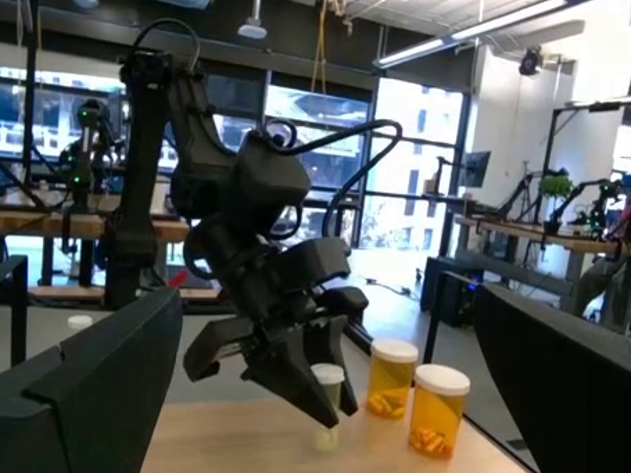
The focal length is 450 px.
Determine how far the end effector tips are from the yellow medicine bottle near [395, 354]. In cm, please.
Around 34.5 cm to the yellow medicine bottle near [395, 354].
